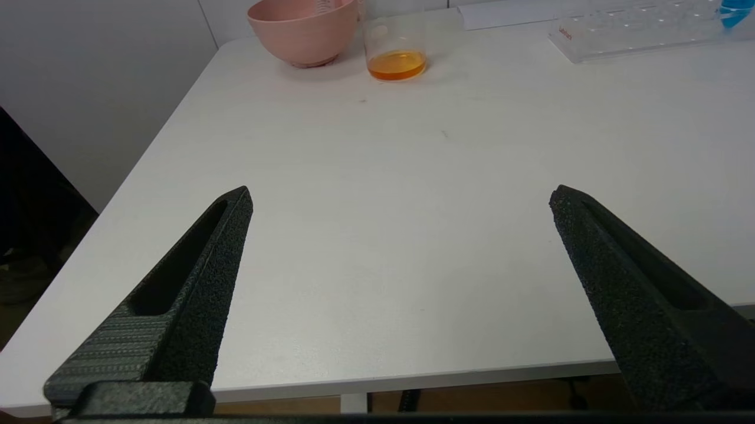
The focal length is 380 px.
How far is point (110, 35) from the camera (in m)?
0.628
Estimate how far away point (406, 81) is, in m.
0.439
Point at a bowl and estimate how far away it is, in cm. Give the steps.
Location: (304, 29)
Edge pixels: (255, 34), (354, 34)
Size in the image = 354 - 255 = 99 px
Physical size ≈ 12.7 cm
Depth = focal length × physical size / size in the image = 380 × 12.7 / 99 = 48.7 cm
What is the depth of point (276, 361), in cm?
22.7
